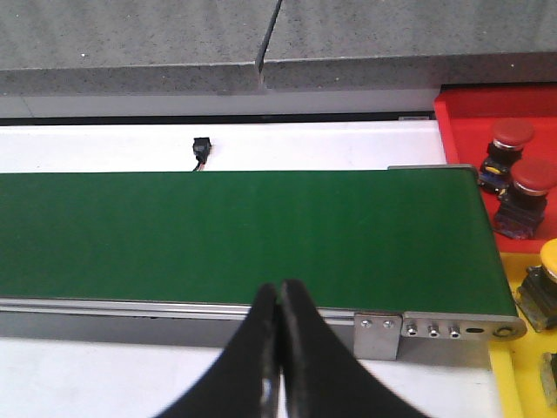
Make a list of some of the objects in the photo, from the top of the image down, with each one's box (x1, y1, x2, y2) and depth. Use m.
1. red plastic bin: [434, 84, 557, 253]; 0.540 m
2. small black connector: [192, 137, 211, 171]; 0.548 m
3. yellow plastic bin: [490, 253, 557, 418]; 0.328 m

